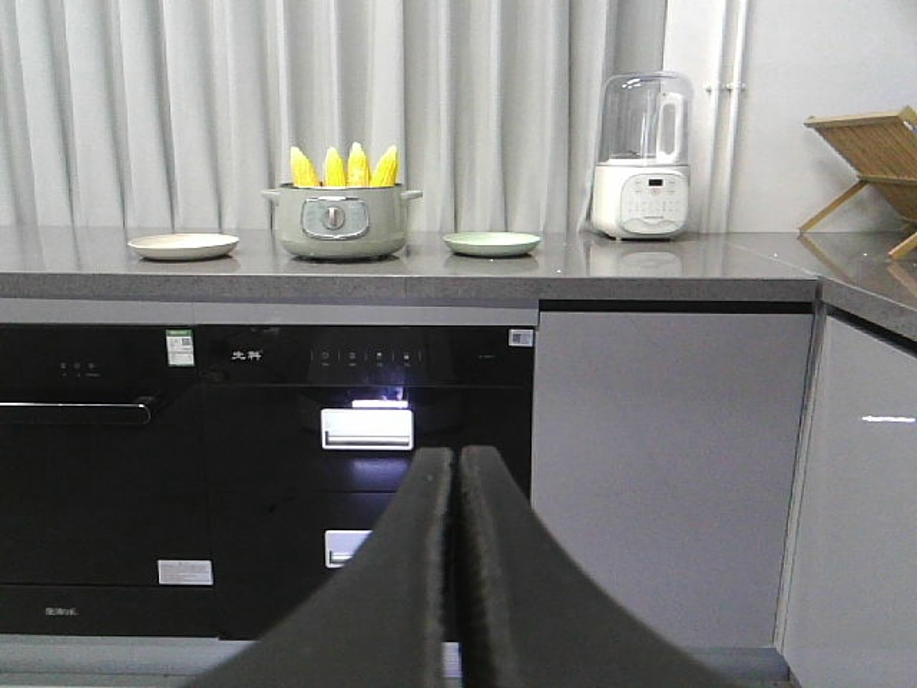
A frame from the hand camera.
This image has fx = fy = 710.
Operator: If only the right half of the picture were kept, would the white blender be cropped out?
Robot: no
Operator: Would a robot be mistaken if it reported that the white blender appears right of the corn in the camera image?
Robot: no
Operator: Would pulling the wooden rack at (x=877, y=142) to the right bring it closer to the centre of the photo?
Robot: no
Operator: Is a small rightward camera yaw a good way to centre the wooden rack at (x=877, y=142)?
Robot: yes
